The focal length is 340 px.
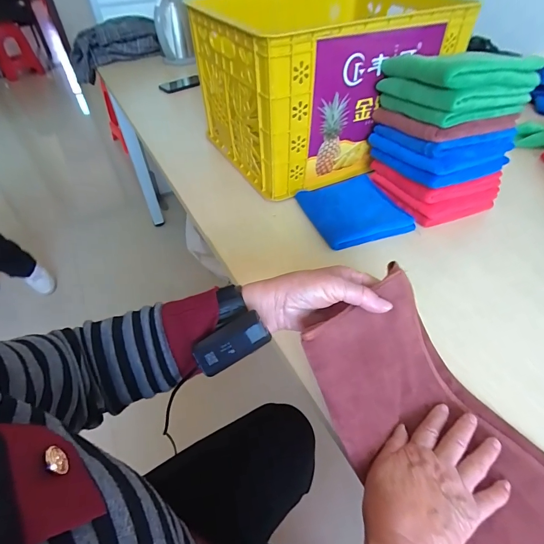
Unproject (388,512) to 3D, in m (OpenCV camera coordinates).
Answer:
(0.095, 0.196, 0.279)

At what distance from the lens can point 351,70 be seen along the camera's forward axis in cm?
60.8

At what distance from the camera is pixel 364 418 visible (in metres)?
0.33

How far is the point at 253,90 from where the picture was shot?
617 mm

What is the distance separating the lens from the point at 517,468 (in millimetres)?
338

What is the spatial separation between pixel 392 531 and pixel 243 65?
0.69m

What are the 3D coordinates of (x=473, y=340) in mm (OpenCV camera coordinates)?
(272, 92, 464)

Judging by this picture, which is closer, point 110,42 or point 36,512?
point 36,512

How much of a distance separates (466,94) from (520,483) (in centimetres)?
50.4

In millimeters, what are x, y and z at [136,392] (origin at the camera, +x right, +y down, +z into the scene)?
(-134, 119, 338)

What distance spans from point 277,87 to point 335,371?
46.3cm

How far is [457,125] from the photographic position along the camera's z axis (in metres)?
0.56

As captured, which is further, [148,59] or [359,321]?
[148,59]

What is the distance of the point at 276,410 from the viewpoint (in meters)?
0.60

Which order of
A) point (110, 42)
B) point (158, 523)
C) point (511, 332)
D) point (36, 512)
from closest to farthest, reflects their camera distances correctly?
1. point (36, 512)
2. point (158, 523)
3. point (511, 332)
4. point (110, 42)

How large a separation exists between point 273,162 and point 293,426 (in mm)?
480

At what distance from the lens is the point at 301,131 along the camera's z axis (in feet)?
2.08

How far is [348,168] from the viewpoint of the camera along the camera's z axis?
2.512 ft

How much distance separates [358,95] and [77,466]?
68.9cm

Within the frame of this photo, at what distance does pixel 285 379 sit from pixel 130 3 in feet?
6.49

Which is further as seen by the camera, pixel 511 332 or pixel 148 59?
pixel 148 59

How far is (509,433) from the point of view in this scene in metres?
0.37

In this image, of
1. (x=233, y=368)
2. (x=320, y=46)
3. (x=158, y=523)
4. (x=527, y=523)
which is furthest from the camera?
(x=233, y=368)
